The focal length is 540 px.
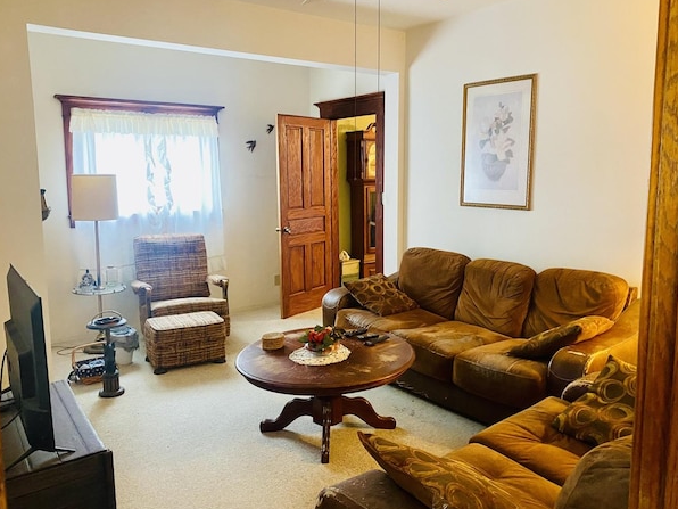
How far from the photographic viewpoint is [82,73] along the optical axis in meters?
4.73

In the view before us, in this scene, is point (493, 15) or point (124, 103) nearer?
point (493, 15)

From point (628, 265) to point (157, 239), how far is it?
385 centimetres

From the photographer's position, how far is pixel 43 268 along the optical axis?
327 centimetres

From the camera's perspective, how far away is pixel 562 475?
6.28ft

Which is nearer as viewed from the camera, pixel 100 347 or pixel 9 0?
pixel 9 0

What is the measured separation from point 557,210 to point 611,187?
1.33ft

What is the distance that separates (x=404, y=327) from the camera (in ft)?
12.1

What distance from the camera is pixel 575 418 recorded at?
2.16 metres

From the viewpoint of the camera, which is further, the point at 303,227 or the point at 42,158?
the point at 303,227

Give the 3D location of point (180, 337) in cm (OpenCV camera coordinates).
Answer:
(-122, 64, 419)

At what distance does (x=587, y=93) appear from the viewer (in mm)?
3473

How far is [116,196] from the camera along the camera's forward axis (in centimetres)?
423

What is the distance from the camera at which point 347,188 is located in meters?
6.85

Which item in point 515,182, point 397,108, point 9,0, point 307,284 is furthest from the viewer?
point 307,284

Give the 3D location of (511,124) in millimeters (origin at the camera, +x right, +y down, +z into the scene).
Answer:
(1266, -952, 3937)

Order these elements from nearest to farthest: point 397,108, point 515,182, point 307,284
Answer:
point 515,182 → point 397,108 → point 307,284

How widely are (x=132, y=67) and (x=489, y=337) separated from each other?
395 cm

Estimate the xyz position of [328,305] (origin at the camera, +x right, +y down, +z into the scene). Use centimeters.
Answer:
(-8, 40, 420)

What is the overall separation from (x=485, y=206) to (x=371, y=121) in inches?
114

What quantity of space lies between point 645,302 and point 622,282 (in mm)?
2954

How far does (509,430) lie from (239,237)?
4.13 meters

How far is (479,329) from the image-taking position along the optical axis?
3.64 m
